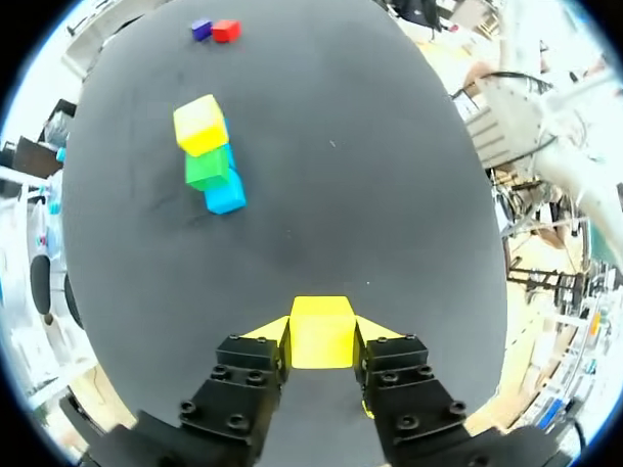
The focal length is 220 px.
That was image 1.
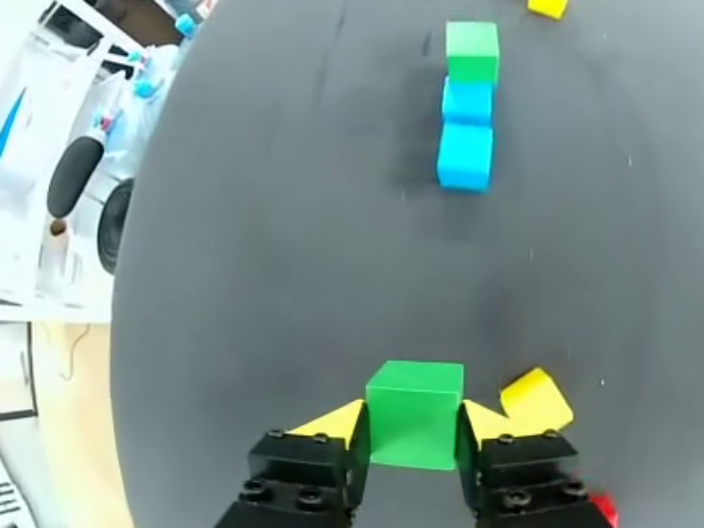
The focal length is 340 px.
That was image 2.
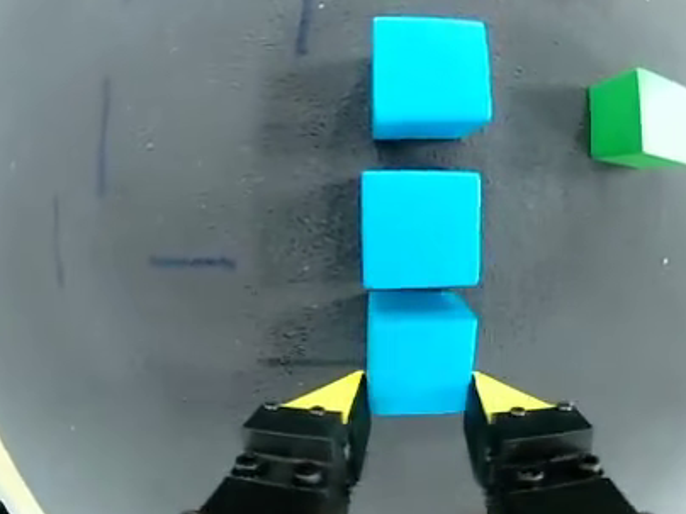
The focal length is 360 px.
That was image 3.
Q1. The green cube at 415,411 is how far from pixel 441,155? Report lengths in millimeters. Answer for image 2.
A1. 142mm

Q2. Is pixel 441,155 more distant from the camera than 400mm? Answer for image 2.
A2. no

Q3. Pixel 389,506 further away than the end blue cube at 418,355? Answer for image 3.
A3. yes

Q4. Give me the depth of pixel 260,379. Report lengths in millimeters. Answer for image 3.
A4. 129mm

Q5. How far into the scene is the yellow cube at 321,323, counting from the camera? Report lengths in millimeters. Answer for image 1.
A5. 91mm

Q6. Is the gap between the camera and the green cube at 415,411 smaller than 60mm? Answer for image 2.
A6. no

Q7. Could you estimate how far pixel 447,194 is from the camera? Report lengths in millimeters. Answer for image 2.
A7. 210mm

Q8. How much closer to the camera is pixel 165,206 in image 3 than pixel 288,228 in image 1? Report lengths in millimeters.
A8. 87mm

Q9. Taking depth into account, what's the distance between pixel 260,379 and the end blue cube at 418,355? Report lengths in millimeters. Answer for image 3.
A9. 67mm

